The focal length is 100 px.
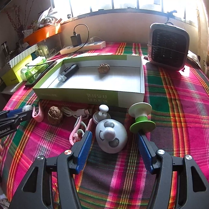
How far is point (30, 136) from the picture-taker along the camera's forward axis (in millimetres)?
145

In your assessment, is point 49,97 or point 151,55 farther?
point 151,55

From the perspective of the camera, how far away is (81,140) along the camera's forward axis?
0.095m

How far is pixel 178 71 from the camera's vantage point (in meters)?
0.224

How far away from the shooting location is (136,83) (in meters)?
0.195

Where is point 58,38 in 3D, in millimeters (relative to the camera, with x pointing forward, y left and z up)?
(520, 332, 457)

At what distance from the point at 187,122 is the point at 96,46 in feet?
1.469

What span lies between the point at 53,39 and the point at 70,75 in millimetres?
490

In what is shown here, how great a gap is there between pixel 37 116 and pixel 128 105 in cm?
16.5

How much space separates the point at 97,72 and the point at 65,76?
3.34 inches

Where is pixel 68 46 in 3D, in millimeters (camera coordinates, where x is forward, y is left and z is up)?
(594, 272, 421)

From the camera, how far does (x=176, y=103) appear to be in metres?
0.149

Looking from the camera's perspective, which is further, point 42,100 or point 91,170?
point 42,100

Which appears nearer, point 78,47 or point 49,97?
point 49,97

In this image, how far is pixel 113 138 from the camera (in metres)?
0.104

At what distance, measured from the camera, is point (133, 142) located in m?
0.120

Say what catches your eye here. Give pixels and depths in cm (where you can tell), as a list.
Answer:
- small black fan heater [169,46]: 18.1 cm
- green-and-white spool [142,117]: 11.3 cm
- walnut [104,68]: 22.0 cm
- shallow green-and-white box [75,95]: 16.4 cm
- white cable [75,112]
- small flashlight [68,72]: 24.6 cm

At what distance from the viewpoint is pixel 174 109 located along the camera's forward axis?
141mm
